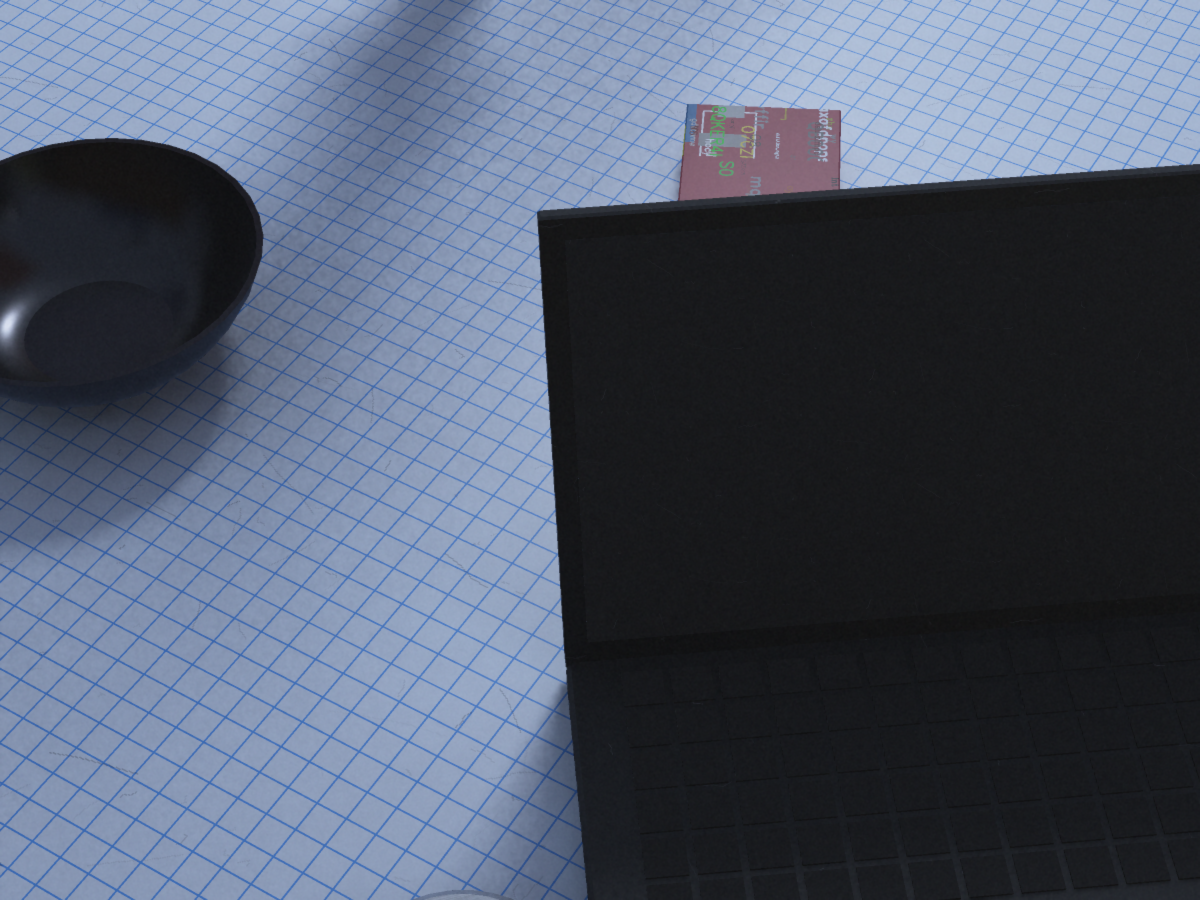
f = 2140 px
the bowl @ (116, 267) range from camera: 100.2 cm
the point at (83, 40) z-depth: 113.1 cm
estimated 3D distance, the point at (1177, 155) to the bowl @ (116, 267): 51.8 cm
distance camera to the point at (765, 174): 100.8 cm
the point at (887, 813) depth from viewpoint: 78.6 cm
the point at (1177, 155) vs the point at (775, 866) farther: the point at (1177, 155)
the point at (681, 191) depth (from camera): 100.0 cm
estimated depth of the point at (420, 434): 93.4 cm
